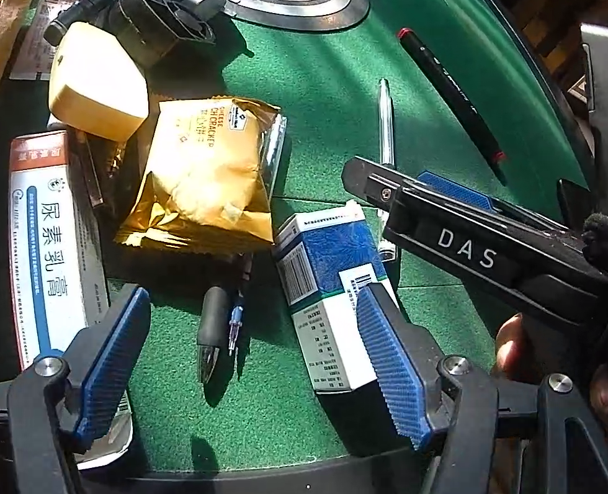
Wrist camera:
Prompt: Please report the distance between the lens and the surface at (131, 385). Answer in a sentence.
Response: The distance between the lens and the surface at (131, 385) is 142 millimetres.

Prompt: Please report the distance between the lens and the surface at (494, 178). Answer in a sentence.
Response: The distance between the lens and the surface at (494, 178) is 289 millimetres.

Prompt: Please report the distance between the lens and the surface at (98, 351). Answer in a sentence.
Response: The distance between the lens and the surface at (98, 351) is 79 millimetres.

